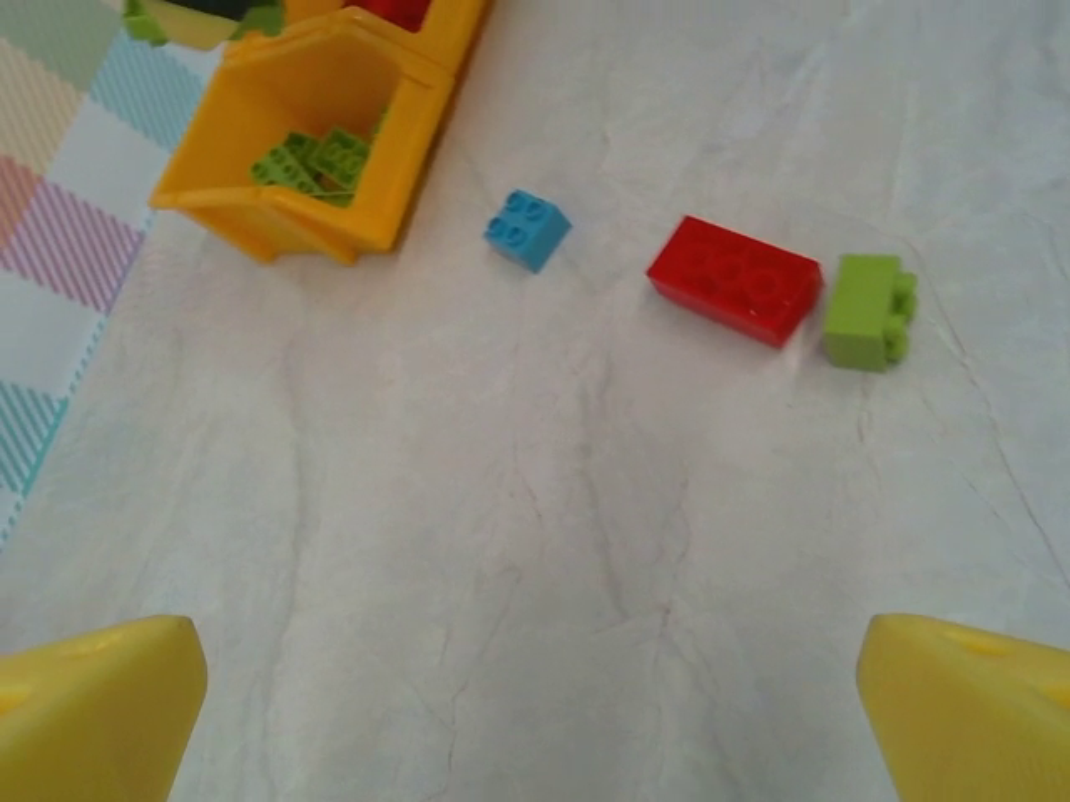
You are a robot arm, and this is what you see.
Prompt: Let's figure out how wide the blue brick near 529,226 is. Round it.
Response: Around 3 centimetres.

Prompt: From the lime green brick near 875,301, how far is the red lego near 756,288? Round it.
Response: Around 5 centimetres.

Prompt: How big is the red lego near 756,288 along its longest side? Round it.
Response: Around 7 centimetres.

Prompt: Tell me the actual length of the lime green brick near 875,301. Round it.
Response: Around 4 centimetres.

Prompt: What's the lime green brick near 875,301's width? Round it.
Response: Around 3 centimetres.

